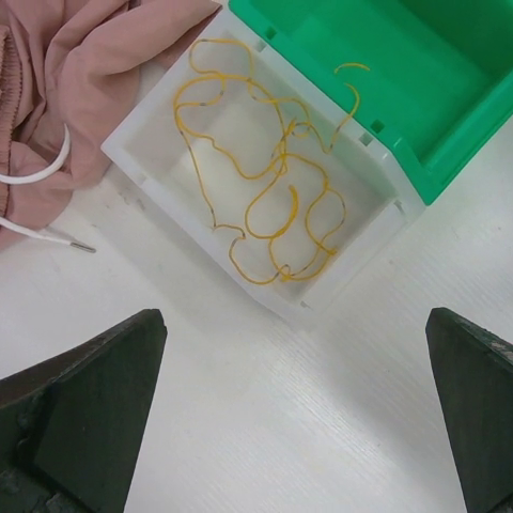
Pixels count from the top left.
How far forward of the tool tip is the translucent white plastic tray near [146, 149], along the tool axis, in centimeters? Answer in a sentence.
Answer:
The approach depth from the fingertips to the translucent white plastic tray near [146, 149] is about 17.8 centimeters.
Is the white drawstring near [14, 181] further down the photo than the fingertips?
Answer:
No.
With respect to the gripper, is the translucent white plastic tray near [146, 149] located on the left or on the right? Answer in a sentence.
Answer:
In the photo, the translucent white plastic tray near [146, 149] is found to the left of the gripper.
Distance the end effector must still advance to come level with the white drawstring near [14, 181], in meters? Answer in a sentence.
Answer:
Looking down the gripper's axis, the fingertips are behind the white drawstring near [14, 181] by 0.168 meters.
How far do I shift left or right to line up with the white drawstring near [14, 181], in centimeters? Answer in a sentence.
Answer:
The TCP must translate sideways to align with the white drawstring near [14, 181], by 19.8 centimeters to the left.
